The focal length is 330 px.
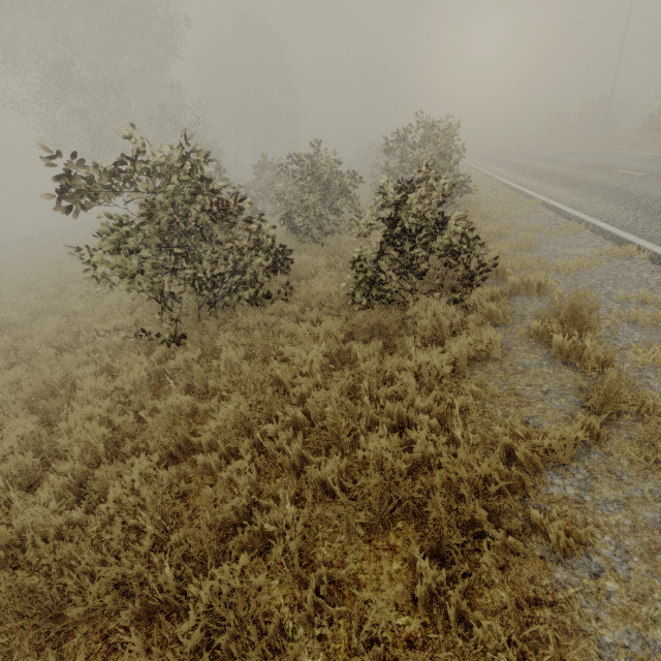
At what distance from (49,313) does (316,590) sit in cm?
1083

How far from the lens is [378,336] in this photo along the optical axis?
18.5 feet

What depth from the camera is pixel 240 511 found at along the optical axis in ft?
10.6

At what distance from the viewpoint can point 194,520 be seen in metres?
3.45

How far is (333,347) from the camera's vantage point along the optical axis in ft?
18.1

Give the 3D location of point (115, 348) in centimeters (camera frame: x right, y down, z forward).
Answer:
(-433, 36, 665)

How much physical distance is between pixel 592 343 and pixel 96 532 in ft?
19.5

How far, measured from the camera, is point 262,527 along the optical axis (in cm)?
306

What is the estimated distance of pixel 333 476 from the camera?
3188mm

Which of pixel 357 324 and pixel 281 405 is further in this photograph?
pixel 357 324

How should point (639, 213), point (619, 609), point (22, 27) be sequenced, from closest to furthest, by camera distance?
point (619, 609) < point (639, 213) < point (22, 27)

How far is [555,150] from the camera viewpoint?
26109 millimetres

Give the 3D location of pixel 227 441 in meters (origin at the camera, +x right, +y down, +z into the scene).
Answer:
(-1.25, 1.35, 4.01)

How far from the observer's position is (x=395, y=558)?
2.59 metres

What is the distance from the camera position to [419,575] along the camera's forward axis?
8.24 ft

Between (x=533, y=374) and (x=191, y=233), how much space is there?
6745 millimetres

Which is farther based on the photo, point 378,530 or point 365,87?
point 365,87

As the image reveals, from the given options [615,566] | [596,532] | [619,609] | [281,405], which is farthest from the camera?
[281,405]

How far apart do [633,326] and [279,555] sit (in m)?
5.52

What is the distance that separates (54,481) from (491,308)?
21.0 feet

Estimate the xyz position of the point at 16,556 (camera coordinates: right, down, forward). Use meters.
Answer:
(-3.16, 2.27, 3.32)

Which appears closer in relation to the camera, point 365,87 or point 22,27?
point 22,27

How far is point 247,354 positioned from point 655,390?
5594 millimetres
